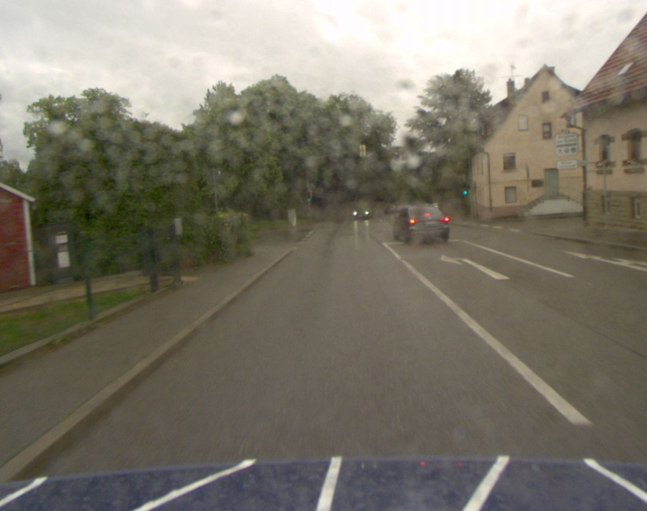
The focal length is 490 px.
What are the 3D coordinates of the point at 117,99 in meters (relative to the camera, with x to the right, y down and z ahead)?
(-25.94, -19.76, 61.60)

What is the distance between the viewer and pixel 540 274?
34.9 feet

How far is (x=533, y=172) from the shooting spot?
35.7 metres

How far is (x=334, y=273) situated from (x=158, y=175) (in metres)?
4.71

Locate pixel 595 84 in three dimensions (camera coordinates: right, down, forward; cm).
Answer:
(1206, -754, 2084)

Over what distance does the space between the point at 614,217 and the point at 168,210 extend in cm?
1749

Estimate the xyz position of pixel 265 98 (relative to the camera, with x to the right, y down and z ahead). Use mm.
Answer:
(-6448, -17559, 54051)

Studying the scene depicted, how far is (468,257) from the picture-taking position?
46.8 feet

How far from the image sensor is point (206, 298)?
8.97m

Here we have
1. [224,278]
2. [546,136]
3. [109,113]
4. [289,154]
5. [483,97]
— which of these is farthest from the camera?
[109,113]

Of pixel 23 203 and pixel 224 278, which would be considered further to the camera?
pixel 224 278

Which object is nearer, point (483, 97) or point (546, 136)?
point (546, 136)

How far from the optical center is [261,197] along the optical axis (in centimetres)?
3858

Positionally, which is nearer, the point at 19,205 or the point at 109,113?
the point at 19,205

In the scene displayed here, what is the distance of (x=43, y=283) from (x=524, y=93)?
112ft

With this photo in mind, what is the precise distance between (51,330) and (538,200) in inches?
1388

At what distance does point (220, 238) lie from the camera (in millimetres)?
13341

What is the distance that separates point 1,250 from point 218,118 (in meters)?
27.7

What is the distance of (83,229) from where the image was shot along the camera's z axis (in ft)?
35.8

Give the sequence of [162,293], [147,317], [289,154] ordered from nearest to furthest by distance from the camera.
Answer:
[147,317] → [162,293] → [289,154]

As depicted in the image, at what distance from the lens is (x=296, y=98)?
5403 centimetres

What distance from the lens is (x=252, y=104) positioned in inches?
1860

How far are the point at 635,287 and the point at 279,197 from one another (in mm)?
33927
